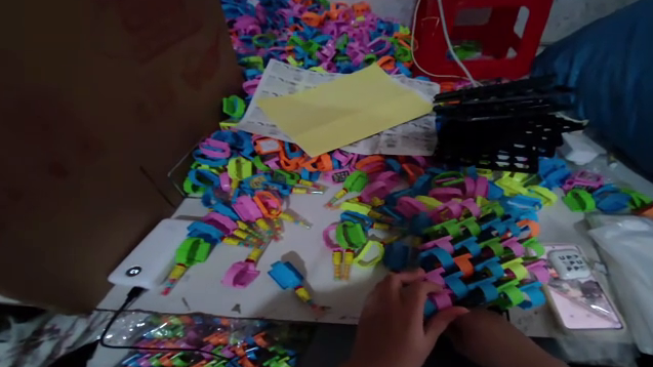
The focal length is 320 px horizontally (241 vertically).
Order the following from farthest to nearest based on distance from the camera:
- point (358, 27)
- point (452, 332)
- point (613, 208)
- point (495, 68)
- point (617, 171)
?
point (358, 27) → point (495, 68) → point (617, 171) → point (613, 208) → point (452, 332)

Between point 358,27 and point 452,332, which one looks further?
point 358,27

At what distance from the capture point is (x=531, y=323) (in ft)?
1.167

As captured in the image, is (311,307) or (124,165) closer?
(311,307)

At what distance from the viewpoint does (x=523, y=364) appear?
0.741 ft

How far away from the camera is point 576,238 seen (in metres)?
0.447

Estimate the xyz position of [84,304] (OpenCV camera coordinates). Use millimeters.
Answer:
(-316, 213, 445)

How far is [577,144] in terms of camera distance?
591 mm

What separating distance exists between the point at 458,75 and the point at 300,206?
0.593 m

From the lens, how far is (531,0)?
689 millimetres

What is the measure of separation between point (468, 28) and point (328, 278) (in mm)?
1163

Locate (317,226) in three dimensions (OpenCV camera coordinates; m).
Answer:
(-0.015, 0.095, 0.536)

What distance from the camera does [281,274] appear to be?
17.30 inches

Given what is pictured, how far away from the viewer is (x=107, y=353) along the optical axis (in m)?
0.749

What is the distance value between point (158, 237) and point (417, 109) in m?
0.586

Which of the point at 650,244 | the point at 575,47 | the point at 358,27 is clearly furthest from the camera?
the point at 358,27

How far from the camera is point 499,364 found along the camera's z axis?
0.807 ft

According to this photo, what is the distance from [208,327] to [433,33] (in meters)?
1.001

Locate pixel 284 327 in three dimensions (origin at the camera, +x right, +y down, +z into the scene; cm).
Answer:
(-9.6, 42.3, 68.0)

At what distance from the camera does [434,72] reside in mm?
841

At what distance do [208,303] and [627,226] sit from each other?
2.075 feet

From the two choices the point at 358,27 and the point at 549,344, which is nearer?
the point at 549,344

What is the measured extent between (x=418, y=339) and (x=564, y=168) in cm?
54.0
